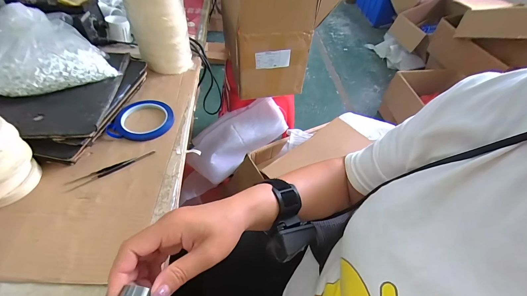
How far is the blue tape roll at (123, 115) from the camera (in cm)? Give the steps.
Edge pixels: (105, 130), (174, 118)
Real span parallel to the image plane ≈ 13.2 cm
Span in pixels = √((174 - 105)² + (130 - 118)²) = 70 px
Focal length ≈ 250 px
Distance = focal length × real span / span in pixels = 250 × 13.2 / 70 = 47.1 cm
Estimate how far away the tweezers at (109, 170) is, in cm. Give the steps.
Edge pixels: (67, 184), (153, 150)
Real span parallel to the image plane ≈ 14.7 cm
Span in pixels = √((153 - 67)² + (184 - 150)²) = 92 px
Distance = focal length × real span / span in pixels = 250 × 14.7 / 92 = 39.9 cm
